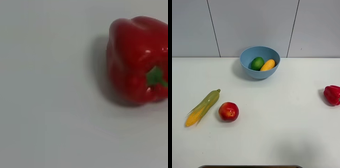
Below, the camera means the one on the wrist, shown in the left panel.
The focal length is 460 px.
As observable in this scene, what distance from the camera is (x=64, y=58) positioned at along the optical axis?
1.620ft

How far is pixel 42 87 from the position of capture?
1.542ft

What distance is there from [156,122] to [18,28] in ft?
0.617

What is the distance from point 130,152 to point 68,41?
14.7 cm

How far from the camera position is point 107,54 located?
468mm

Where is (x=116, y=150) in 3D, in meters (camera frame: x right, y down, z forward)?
(0.030, 0.061, 0.429)

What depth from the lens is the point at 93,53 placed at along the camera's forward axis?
0.499 metres

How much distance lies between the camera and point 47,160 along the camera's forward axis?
42.1cm

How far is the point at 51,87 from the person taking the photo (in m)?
0.470

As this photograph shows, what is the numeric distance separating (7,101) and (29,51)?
0.226 ft

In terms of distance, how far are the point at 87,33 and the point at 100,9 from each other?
0.041 meters

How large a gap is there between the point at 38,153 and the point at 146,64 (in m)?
0.128

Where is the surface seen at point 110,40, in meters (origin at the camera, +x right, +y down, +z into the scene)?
(0.027, -0.044, 0.461)

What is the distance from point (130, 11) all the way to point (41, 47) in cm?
11.6

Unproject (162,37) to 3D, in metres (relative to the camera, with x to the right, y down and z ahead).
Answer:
(0.073, -0.044, 0.433)

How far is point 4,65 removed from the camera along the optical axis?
485 mm

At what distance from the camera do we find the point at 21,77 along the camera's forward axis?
18.75 inches

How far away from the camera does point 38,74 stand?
47.9 centimetres
